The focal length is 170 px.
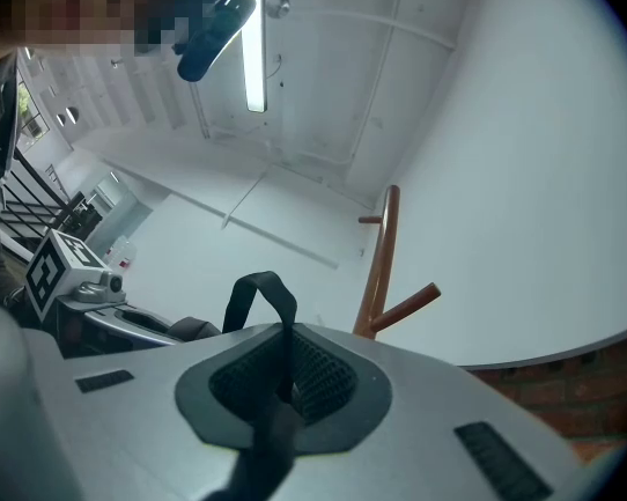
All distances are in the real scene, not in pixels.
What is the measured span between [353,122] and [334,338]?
6.321 feet

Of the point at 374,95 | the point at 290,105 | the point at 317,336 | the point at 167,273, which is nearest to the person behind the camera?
the point at 317,336

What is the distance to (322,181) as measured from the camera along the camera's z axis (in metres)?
2.062

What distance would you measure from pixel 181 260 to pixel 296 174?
1679mm

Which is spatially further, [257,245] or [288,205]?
[288,205]

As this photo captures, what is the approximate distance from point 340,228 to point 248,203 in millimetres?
1049

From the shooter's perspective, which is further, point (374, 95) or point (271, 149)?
point (271, 149)

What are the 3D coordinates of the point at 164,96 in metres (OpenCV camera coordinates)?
(-2.471, -2.642, 1.707)

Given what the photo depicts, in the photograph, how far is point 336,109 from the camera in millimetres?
1415

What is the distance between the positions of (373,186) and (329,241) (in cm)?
84.0

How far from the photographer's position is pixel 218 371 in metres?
0.054

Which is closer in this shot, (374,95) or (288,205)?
(374,95)

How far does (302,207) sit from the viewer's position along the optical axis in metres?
1.875

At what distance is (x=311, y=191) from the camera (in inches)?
78.85

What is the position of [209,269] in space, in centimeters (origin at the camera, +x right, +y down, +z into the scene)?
(-94.6, 18.1, 144.3)

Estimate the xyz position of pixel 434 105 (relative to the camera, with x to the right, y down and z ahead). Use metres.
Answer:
(0.913, -1.020, 0.922)

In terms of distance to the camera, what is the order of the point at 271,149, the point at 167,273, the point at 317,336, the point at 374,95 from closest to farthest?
the point at 317,336
the point at 374,95
the point at 167,273
the point at 271,149

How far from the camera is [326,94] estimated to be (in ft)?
4.315

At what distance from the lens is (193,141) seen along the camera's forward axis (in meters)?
2.238

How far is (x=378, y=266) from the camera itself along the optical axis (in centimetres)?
26.6

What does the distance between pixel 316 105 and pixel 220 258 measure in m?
1.790

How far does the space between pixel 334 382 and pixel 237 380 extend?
4.3 centimetres

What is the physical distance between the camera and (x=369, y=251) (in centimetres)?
157.2
